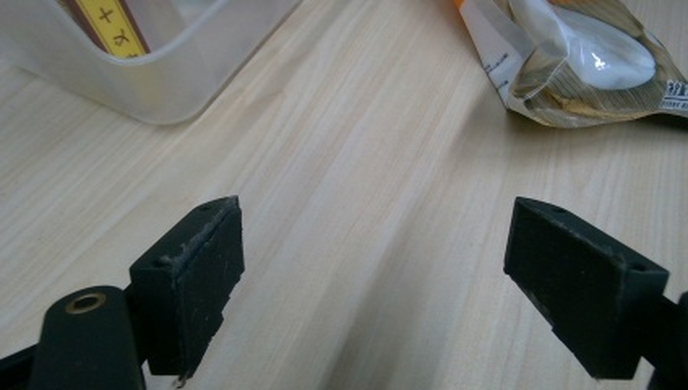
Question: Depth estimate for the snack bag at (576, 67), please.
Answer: 16.5 cm

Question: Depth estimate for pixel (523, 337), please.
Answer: 14.4 cm

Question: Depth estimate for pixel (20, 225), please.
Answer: 15.9 cm

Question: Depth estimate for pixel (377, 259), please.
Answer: 15.8 cm

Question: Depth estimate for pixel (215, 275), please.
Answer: 7.7 cm

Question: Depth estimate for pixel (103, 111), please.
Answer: 19.1 cm

